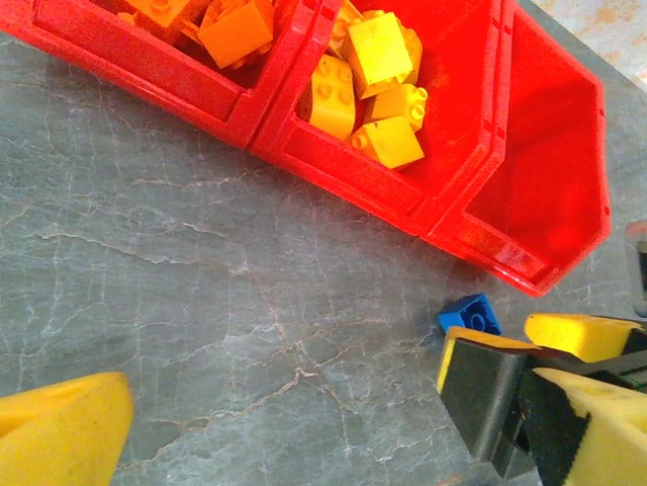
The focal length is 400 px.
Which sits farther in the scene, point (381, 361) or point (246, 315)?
point (381, 361)

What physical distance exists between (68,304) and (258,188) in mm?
116

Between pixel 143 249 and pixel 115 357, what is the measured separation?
53 mm

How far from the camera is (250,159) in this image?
0.242 metres

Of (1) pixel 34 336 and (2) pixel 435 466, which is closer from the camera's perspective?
(1) pixel 34 336

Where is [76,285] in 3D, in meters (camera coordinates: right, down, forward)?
(-0.113, 0.019, 0.184)

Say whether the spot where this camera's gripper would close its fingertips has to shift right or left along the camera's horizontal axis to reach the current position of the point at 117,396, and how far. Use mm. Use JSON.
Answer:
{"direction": "left", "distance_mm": 47}

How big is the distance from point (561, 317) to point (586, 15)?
0.474 meters

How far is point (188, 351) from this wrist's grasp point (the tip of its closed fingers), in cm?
12.7

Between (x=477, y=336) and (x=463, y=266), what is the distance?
111 millimetres

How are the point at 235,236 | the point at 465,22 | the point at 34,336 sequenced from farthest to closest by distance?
the point at 465,22
the point at 235,236
the point at 34,336

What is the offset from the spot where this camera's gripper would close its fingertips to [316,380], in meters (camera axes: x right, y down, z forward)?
(-0.002, 0.044, 0.135)

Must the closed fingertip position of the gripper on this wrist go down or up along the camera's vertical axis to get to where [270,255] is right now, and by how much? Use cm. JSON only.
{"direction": "up", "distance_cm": 2.8}

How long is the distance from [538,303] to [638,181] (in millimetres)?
291

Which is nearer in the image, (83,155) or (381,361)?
(83,155)

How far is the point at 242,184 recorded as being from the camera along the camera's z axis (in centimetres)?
23.6

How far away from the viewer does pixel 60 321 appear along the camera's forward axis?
177 mm

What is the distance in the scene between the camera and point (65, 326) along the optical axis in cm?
17.8

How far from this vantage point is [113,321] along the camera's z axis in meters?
0.188

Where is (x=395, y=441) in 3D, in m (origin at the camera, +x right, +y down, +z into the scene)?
(0.048, 0.122, 0.244)

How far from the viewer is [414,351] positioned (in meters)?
0.267

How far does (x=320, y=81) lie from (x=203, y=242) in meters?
0.127

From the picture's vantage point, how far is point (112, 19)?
175 mm

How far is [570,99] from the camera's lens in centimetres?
32.8

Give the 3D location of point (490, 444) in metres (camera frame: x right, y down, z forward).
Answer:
(0.080, 0.093, 0.182)

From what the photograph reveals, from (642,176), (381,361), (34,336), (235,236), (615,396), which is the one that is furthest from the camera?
(642,176)

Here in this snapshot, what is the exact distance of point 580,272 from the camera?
38.4 cm
